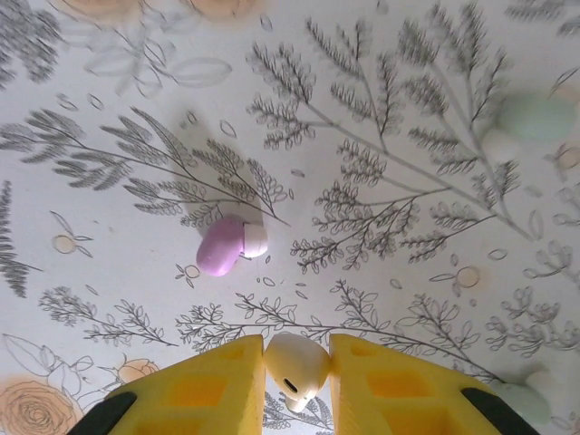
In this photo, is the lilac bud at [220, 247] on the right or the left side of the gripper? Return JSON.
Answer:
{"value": "left"}
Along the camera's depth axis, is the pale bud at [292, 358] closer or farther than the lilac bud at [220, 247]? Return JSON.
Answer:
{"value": "closer"}
